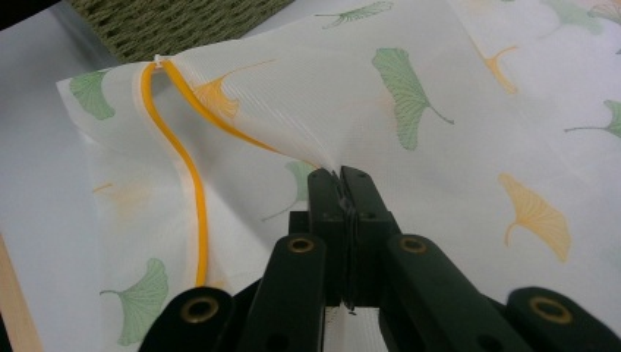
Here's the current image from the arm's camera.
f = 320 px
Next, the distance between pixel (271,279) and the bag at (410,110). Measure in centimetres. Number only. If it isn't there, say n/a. 22.3
